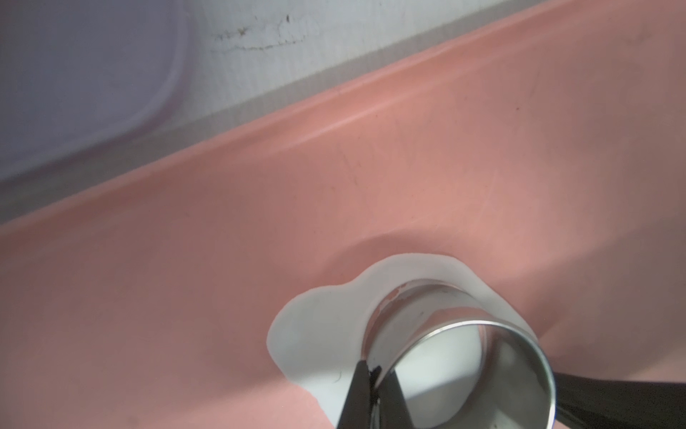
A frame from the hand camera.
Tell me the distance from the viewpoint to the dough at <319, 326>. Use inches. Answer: 4.4
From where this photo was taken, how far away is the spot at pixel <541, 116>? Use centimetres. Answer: 11.7
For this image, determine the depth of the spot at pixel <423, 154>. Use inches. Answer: 4.3
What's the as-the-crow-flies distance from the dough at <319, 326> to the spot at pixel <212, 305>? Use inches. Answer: 1.8
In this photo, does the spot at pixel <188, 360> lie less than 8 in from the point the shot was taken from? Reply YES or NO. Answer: YES
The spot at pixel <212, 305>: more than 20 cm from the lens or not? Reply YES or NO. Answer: NO
